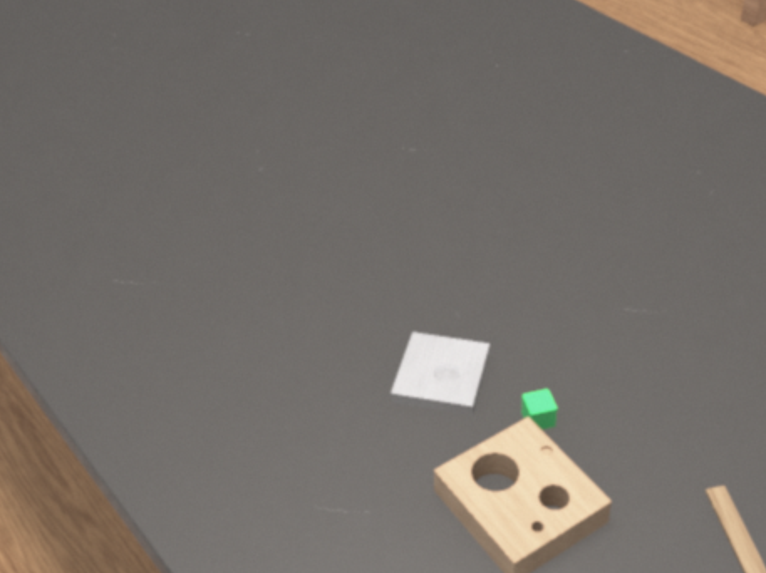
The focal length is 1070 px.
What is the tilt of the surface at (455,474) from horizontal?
Approx. 1°

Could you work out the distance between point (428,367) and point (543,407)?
Approx. 121 mm

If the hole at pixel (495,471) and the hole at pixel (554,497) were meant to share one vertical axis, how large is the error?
Approx. 54 mm

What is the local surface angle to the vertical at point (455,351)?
Approx. 90°

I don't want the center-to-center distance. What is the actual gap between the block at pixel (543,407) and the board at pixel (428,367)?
Approx. 43 mm

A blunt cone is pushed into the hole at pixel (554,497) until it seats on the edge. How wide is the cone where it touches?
Approx. 26 mm

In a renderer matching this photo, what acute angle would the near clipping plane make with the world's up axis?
Approx. 42°

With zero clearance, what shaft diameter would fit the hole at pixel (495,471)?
Approx. 40 mm

